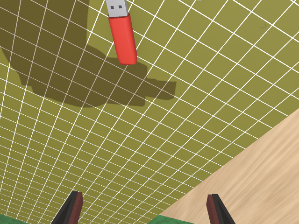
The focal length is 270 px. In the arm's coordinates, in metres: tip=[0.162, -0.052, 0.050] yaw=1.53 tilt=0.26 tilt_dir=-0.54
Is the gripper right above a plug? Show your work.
Plug: pixel (122, 32)
Where the gripper would land: (164, 79)
Offset right in the image: about -0.030 m
Offset up in the image: about 0.041 m
Image right, in the arm's axes = (cos(yaw), sin(yaw)) = (cos(1.53), sin(1.53)) = (0.041, 0.999)
Image up, in the arm's axes = (-sin(yaw), cos(yaw)) = (-0.999, 0.041)
Move = offset right * image right + offset up * image up = -0.030 * (0.041, 0.999) + 0.041 * (-0.999, 0.041) = (-0.042, -0.028) m
New position = tip + move = (0.162, -0.052) + (-0.042, -0.028) = (0.120, -0.080) m
Length of the move = sqrt((-0.042)^2 + (-0.028)^2) = 0.050 m
Lined up (within 0.02 m)? 0.050 >= 0.02, so no
